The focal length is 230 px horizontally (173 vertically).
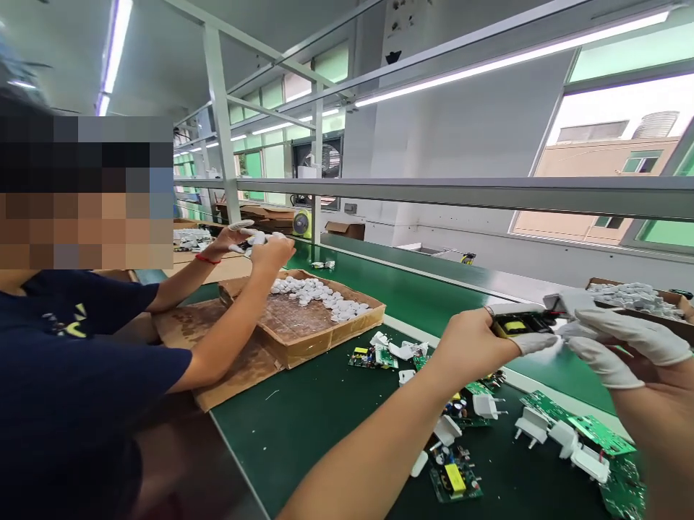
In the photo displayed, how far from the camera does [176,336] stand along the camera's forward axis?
0.545 m

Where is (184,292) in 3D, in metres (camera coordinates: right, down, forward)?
(-0.385, 0.104, 0.622)

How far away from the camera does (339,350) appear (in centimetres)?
46.6

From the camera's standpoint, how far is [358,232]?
9.581 feet

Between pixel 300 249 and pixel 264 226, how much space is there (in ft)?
1.466

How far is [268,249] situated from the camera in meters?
0.474

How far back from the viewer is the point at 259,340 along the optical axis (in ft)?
1.673

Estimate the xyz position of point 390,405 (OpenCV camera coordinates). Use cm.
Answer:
(3.6, 16.1, 18.5)

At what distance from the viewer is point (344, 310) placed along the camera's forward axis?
1.956ft

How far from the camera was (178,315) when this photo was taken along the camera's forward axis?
25.24 inches

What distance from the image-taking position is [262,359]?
0.454 meters

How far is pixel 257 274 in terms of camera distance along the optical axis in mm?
449

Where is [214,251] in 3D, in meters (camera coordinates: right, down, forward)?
(-0.301, -0.026, 0.584)
